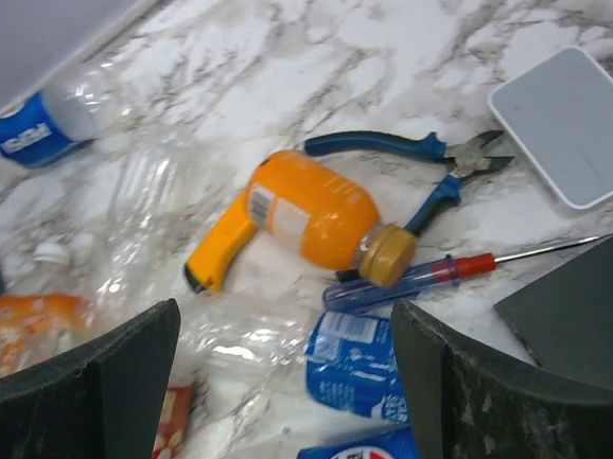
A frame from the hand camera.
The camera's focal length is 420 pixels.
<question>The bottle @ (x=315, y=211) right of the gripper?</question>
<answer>Yes.</answer>
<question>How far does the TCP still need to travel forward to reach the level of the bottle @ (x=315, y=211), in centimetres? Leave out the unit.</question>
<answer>11.2</answer>
